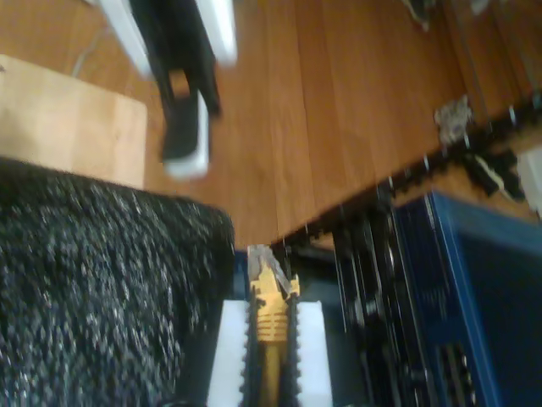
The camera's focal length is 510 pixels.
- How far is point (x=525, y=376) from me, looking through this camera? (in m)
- 0.46 meters
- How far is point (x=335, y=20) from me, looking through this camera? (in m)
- 2.61 meters
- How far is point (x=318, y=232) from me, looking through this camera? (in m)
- 0.60 meters
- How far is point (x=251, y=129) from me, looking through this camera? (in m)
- 1.94 meters
